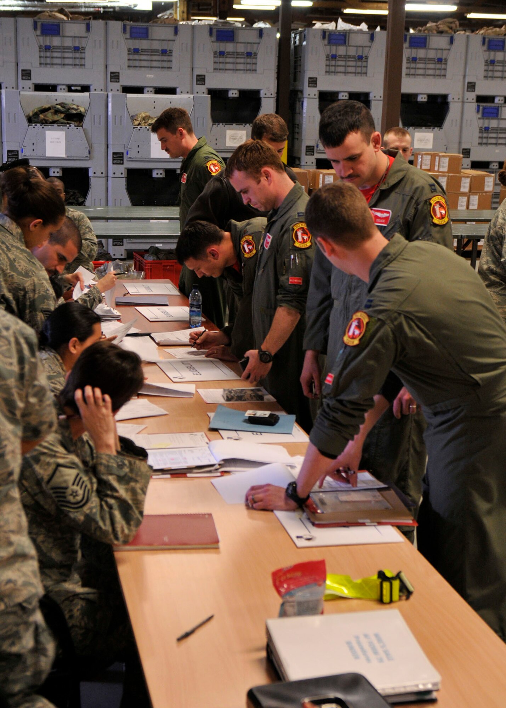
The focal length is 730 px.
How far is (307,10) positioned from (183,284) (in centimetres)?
739

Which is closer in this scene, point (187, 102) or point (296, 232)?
point (296, 232)

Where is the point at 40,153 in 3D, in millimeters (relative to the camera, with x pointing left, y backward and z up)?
(1942, -6684, 1834)

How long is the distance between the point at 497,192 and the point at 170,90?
3.68m

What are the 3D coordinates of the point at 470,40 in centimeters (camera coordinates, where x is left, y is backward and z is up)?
(-223, -752, 322)

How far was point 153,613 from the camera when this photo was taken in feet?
4.56

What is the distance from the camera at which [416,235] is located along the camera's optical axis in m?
2.41

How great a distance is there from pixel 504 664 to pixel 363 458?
129cm

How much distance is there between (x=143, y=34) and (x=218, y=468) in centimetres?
599

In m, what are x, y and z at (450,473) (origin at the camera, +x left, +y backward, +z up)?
(-0.49, -1.82, -0.30)

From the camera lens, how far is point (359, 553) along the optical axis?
1606 millimetres

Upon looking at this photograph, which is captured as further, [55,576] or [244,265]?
[244,265]

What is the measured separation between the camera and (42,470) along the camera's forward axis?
1.49 metres

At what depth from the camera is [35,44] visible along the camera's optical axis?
6828mm

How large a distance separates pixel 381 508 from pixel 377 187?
1.15 metres

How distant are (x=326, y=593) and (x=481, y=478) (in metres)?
0.57

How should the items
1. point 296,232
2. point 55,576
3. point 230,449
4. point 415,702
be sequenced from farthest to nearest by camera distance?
point 296,232
point 230,449
point 55,576
point 415,702

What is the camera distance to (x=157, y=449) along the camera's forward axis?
2.12 m

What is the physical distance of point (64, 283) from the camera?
3.75 metres

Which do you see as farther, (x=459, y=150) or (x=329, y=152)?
(x=459, y=150)

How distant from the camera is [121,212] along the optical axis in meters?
5.89

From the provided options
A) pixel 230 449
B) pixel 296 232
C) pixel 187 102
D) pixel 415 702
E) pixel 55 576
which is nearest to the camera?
pixel 415 702

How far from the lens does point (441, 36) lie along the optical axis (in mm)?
7469
